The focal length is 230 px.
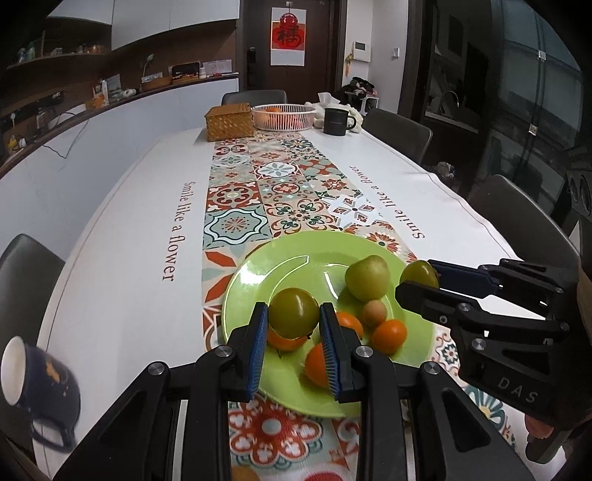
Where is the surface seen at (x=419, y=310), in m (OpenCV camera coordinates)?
(0.072, 0.034, 0.113)

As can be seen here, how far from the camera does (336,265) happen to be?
0.273 meters

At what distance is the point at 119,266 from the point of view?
267 mm

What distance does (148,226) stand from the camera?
1.097 ft

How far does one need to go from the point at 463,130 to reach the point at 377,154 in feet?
6.750

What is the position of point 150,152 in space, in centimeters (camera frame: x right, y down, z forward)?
(-51.1, -35.3, 64.0)

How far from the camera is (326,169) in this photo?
1.631ft

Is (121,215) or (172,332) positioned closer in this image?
(172,332)

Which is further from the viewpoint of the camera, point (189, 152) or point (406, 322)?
point (189, 152)

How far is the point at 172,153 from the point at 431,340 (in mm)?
781

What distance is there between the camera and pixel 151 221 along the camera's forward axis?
345 mm

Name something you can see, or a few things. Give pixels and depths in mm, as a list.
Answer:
- green plate (259, 274): 248 mm
- oranges (389, 336): 182 mm

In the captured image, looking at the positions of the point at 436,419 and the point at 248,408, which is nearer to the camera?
the point at 436,419

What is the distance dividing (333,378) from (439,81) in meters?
3.083

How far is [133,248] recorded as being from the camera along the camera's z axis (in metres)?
0.296

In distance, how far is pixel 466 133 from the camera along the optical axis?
1638mm

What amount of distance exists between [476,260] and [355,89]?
2007 mm

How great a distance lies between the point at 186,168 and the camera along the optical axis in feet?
1.649
